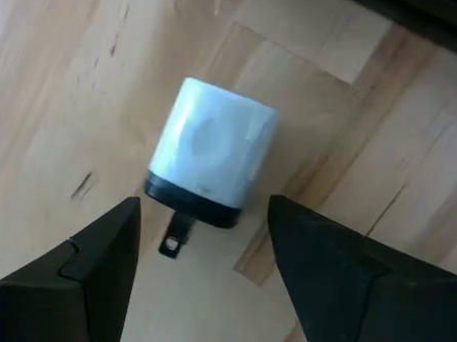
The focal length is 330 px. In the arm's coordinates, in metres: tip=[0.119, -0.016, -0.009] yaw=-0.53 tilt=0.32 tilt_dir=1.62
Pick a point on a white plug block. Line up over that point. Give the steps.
White plug block: pixel (211, 165)
Going straight down, the gripper lands at: (212, 213)
Gap right in the image: about 0.001 m
Gap up in the image: about 0.018 m
Image right, in the arm's axes = (cos(yaw), sin(yaw)) = (cos(-0.53), sin(-0.53)) = (0.863, -0.506)
Image up, in the arm's axes = (-sin(yaw), cos(yaw)) = (0.506, 0.863)
Move = gap right * image right + gap up * image up = 0.001 * (0.863, -0.506) + 0.018 * (0.506, 0.863) = (0.010, 0.015) m
Target = tip + move = (0.119, -0.016) + (0.010, 0.015) = (0.129, -0.001) m
Distance to move = sqrt(0.010^2 + 0.015^2) = 0.018 m
Lined up to begin with (within 0.02 m)? 0.018 < 0.02, so yes
